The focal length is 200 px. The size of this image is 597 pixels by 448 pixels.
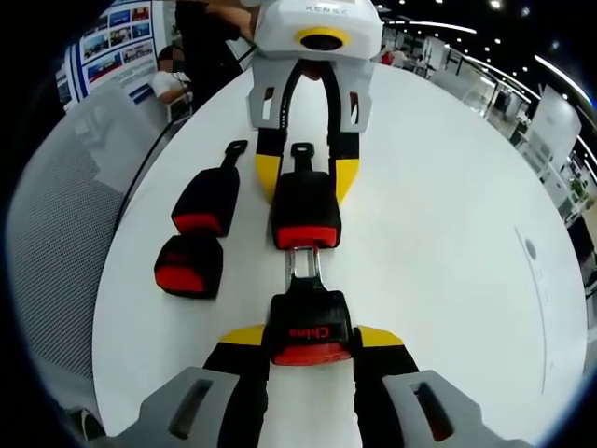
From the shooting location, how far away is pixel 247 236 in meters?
0.170

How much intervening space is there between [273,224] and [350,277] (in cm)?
7.2

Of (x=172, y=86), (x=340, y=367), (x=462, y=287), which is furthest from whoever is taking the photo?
(x=172, y=86)

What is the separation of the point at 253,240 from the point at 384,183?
15.7 centimetres

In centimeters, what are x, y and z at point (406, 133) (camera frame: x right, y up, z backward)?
(18.4, 17.8, -29.2)

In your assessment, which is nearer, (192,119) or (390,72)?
(192,119)

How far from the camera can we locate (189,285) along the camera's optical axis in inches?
4.78

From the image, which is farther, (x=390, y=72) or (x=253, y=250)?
(x=390, y=72)

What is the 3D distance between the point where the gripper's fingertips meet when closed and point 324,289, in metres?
0.025

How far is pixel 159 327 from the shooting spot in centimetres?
11.9

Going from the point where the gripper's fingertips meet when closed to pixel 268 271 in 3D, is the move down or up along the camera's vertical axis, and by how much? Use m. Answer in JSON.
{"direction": "up", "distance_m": 0.030}

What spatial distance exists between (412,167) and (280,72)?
0.207 meters

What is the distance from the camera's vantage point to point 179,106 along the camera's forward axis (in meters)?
1.106

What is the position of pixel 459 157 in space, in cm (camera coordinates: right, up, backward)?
(29.2, 14.0, -26.9)

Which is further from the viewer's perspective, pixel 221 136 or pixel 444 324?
pixel 221 136

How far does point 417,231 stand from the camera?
176 mm

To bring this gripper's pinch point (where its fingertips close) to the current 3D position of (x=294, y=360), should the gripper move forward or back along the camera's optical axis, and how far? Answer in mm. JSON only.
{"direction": "back", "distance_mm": 30}

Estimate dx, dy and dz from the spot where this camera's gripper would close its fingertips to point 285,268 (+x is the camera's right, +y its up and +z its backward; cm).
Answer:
(-1.9, 3.2, -2.9)

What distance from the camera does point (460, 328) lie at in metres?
0.120

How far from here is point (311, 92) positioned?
0.386 m

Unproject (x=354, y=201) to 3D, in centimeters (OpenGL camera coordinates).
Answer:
(5.1, 3.0, -19.4)

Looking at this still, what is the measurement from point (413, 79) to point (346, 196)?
1.089m

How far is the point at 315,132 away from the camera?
0.887 ft

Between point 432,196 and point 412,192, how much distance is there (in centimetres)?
3.0

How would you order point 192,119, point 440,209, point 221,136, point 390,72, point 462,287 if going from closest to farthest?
point 462,287 → point 440,209 → point 221,136 → point 192,119 → point 390,72

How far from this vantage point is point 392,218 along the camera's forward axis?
0.601 ft

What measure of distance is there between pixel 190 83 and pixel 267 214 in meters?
1.262
